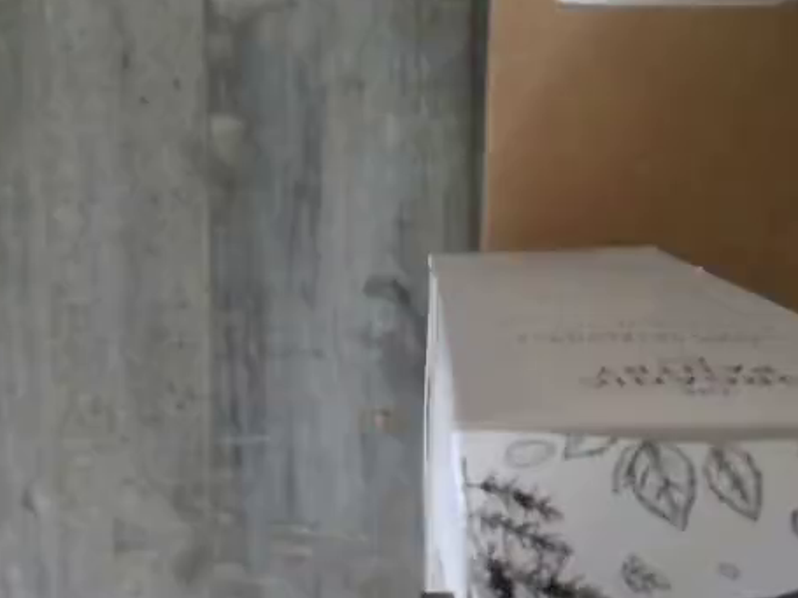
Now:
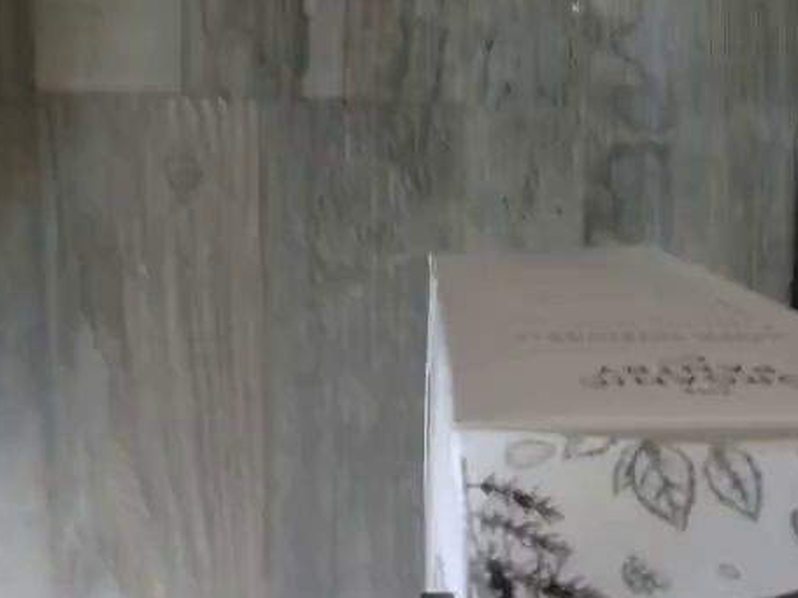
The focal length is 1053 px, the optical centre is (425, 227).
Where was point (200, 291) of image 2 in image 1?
out of view
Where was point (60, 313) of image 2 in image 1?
out of view
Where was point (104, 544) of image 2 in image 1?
out of view
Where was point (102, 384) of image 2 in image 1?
out of view
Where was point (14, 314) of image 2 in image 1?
out of view
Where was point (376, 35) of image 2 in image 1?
out of view
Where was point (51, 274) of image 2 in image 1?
out of view
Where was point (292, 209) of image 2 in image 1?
out of view
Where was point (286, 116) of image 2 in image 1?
out of view
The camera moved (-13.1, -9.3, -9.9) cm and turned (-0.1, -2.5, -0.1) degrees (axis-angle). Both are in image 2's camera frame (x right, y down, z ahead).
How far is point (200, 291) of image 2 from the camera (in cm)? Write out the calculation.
Same point in image 1: out of view, so can't triangulate
Estimated depth ≈ 46.8 cm
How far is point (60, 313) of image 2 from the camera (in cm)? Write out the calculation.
Same point in image 1: out of view, so can't triangulate
Estimated depth ≈ 46.7 cm
